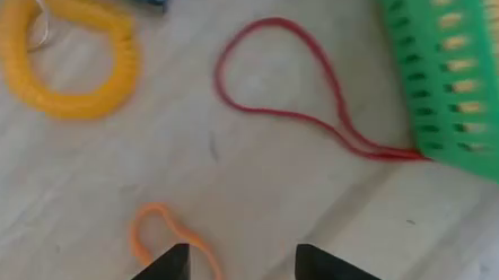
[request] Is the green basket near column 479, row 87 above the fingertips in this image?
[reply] yes
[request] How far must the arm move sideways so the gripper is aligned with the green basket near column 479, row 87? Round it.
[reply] 7cm to the right
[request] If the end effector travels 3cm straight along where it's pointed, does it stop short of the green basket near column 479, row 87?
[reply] no
